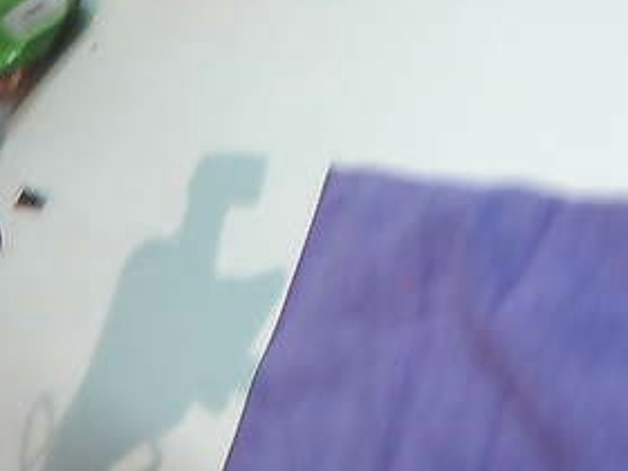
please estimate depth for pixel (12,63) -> 815 mm
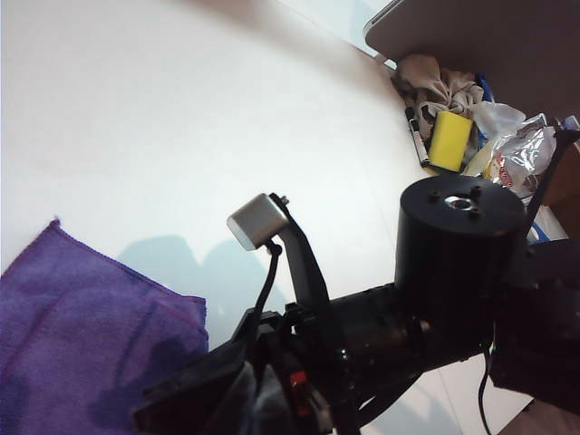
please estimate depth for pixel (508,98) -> 1067 mm
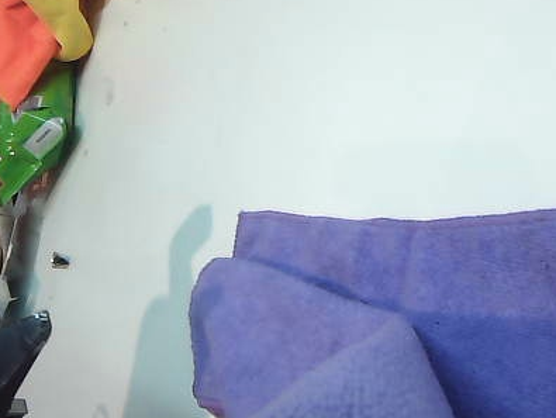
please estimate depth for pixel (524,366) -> 198 mm
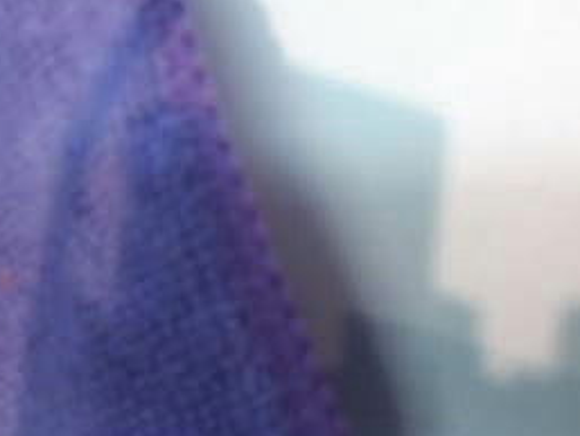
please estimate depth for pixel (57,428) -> 116 mm
